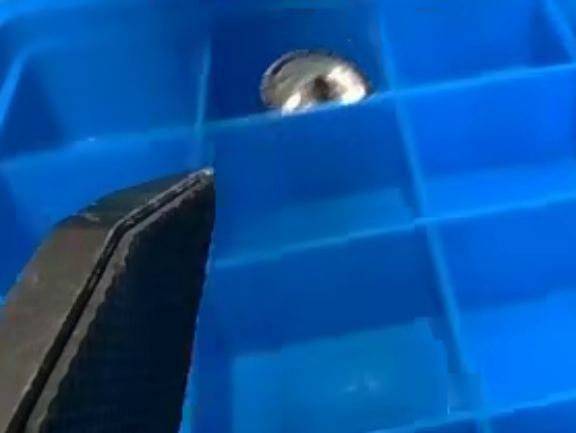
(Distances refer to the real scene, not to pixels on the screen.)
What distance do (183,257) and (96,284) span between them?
0.019m

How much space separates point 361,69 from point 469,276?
0.086 m

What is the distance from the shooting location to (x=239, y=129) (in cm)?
21.6

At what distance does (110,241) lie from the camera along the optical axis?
0.261ft

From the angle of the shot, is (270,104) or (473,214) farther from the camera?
(270,104)

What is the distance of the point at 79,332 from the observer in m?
0.071

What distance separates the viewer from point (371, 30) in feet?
0.808

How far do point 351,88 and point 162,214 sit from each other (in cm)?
15.6

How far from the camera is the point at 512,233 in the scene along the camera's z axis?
0.603ft

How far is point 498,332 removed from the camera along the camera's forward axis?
7.60 inches

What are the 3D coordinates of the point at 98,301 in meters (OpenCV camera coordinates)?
(-0.016, 0.007, 0.073)

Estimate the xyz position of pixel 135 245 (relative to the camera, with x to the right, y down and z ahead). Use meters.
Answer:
(-0.014, 0.002, 0.081)

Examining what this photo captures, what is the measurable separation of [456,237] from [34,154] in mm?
124

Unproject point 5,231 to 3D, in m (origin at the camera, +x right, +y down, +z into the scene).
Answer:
(-0.069, 0.003, 0.215)

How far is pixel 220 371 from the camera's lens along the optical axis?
19.4cm

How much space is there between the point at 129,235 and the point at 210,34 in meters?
0.174

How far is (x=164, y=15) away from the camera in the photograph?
244mm

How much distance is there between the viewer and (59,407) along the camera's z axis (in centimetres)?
6.7

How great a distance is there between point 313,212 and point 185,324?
13.2 centimetres
